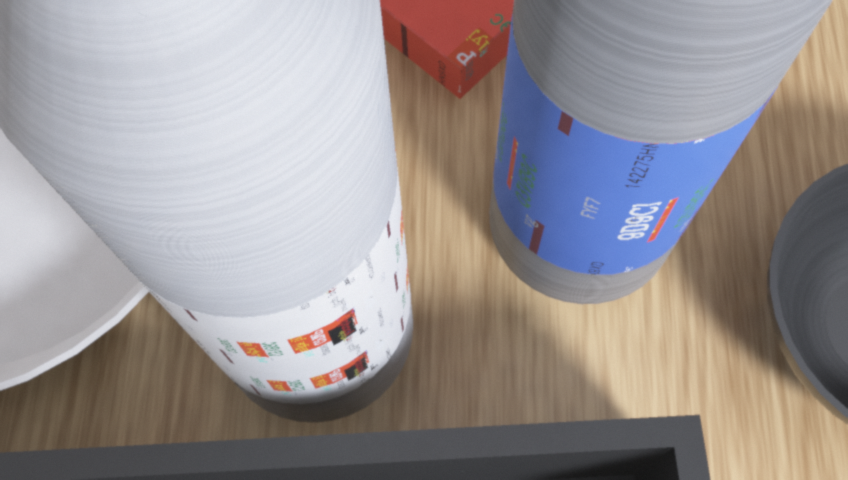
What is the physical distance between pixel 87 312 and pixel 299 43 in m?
0.28

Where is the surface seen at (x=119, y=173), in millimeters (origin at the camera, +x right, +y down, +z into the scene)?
(-60, -13, 176)

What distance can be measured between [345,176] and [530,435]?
149 mm

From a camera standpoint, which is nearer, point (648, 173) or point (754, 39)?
point (754, 39)

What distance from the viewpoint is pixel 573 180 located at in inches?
12.07

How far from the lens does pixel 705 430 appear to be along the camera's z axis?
0.39m

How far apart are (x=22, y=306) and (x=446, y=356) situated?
0.20m

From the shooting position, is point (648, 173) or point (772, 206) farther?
point (772, 206)

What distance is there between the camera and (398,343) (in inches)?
14.40

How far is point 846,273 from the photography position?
1.352ft

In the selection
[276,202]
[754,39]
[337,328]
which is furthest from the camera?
[337,328]

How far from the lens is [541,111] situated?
0.29m

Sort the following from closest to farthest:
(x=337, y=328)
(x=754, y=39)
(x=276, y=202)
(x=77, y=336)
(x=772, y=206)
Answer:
1. (x=276, y=202)
2. (x=754, y=39)
3. (x=337, y=328)
4. (x=77, y=336)
5. (x=772, y=206)

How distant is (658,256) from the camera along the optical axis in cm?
37.6

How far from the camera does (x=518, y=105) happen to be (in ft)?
0.99

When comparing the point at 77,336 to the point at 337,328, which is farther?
the point at 77,336

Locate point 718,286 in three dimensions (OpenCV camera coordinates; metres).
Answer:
(0.136, 0.022, 0.416)

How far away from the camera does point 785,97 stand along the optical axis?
17.82 inches

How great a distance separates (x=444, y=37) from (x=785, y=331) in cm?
20.6

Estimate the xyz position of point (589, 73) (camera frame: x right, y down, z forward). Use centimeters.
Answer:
(4.6, -4.6, 25.0)

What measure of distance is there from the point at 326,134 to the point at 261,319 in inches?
3.39

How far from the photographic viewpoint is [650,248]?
1.172 feet

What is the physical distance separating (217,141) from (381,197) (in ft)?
0.25
